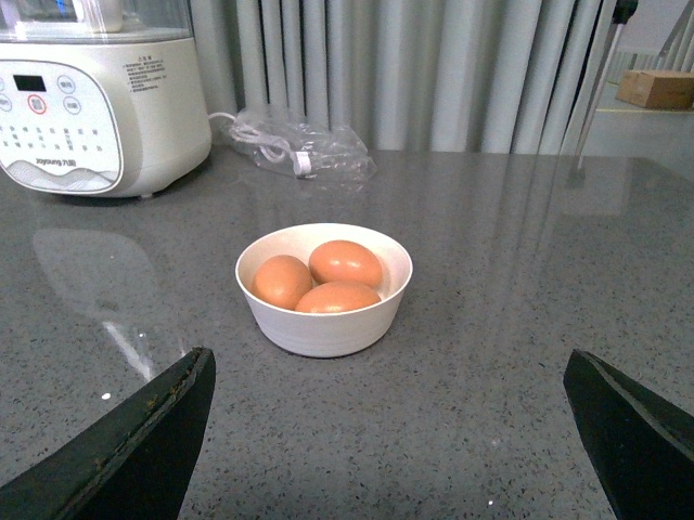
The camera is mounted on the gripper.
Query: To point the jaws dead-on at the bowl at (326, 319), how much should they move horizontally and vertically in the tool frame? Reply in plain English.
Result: The sideways and vertical offset from the gripper's axis to the bowl at (326, 319) is 2 centimeters to the left and 8 centimeters down.
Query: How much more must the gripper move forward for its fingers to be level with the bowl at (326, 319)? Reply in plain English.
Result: Depth-wise, along the approach, the bowl at (326, 319) lies in front of the fingers by 12 centimeters.
